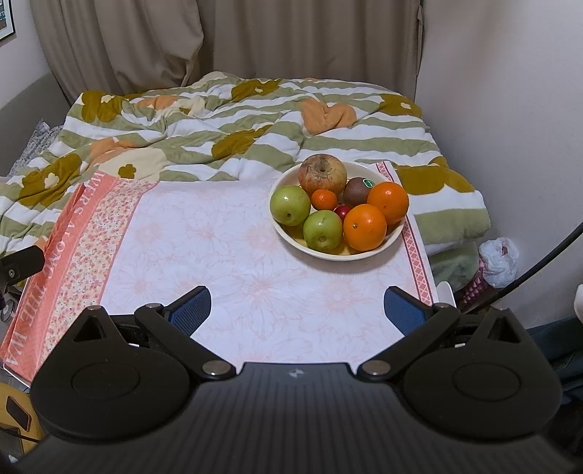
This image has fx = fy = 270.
Question: To set a sponge in the same half of the image as the part of the white plastic bag at x=499, y=261, should the robot put it in the right or left half?
Answer: Right

Question: Pulling the white plastic bag at x=499, y=261 toward the side edge of the photo it's closest to: left or right?
Answer: Right

